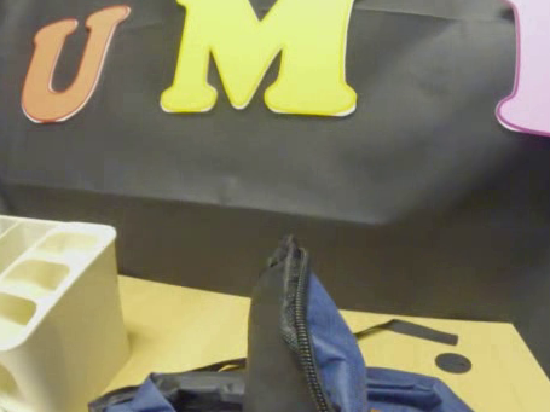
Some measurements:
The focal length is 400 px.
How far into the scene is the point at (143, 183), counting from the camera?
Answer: Looks like 721 mm.
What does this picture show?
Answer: A dark blue and black zippered fabric item sits on a light wooden surface beside a cream-coloured holder with compartments, in front of a black backdrop with colourful letters.
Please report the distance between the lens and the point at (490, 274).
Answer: 552 mm or so.
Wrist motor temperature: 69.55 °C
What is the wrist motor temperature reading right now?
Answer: 69.55 °C
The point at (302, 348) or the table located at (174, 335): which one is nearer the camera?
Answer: It's the point at (302, 348).
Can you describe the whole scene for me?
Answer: A light wood surface holds a cream-coloured holder with several openings on the left and a blue and black fabric item with a zipper in the middle. A small dark round piece and a dark strip lie to the right. Behind them is a black backdrop with large orange, yellow and pink letters, partly cut off by the top and right edges of the picture.
